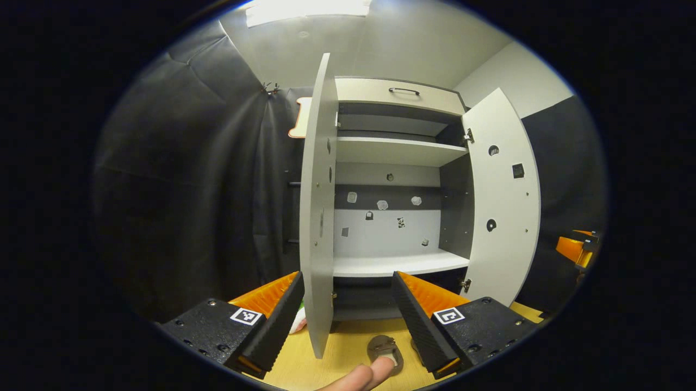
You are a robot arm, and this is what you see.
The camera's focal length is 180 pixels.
Of the two, the spot at (387, 208) and the spot at (459, 238), which one is farther back?
the spot at (387, 208)
depth of the spot at (368, 235)
[millimetres]
approx. 767 millimetres
Distance of the spot at (247, 277) from camera < 300 millimetres? True or false?
false
Taking the spot at (490, 227) as the closer one, how much farther is the shoe cabinet at (399, 163) (millimetres)?
approx. 382 millimetres
Report the depth value at the spot at (411, 203). [millimetres]
approx. 775 millimetres
Depth to the spot at (385, 284), please. [millimetres]
approx. 691 millimetres
